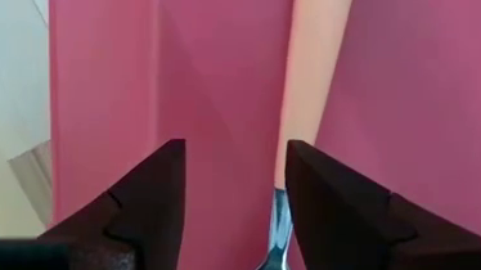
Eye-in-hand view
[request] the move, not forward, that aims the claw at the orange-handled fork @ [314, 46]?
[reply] 2.7 cm to the right, 2.1 cm up.
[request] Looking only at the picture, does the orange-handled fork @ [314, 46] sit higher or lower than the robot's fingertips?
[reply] Higher.
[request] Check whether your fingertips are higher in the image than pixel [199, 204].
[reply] Yes.
